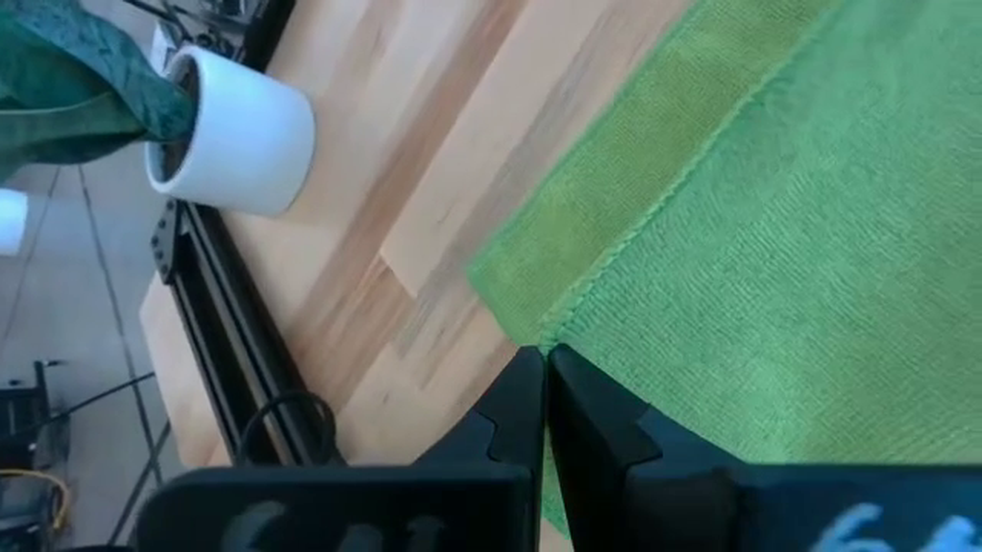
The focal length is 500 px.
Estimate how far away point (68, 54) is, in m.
0.235
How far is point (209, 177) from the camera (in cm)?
31.1
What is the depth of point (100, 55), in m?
0.251
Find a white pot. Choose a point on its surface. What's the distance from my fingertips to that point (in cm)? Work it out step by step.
Where the fingertips would meet: pixel (541, 368), depth ~ 11.0 cm
White pot: pixel (243, 169), depth ~ 31.9 cm
Forward = object depth - fingertip depth = 31.9 - 11.0 = 20.9 cm
Right of the fingertips ~ -17.3 cm
Down from the fingertips ~ -9.1 cm
Total distance = sqrt(forward**2 + right**2 + down**2) = sqrt(20.9**2 + (-17.3)**2 + (-9.1)**2) = 28.6 cm
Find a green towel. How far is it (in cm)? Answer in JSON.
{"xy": [775, 301], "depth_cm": 15.4}
